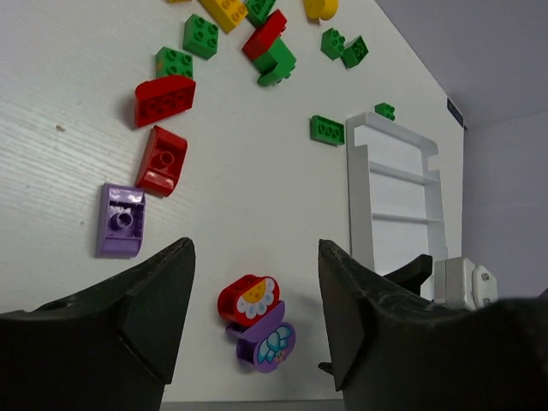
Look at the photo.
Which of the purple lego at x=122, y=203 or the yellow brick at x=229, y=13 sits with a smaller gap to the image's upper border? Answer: the yellow brick
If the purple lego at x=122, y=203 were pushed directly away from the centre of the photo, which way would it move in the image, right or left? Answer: left
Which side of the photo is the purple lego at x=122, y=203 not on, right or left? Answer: right
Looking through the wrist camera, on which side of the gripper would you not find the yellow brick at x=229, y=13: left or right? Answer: right
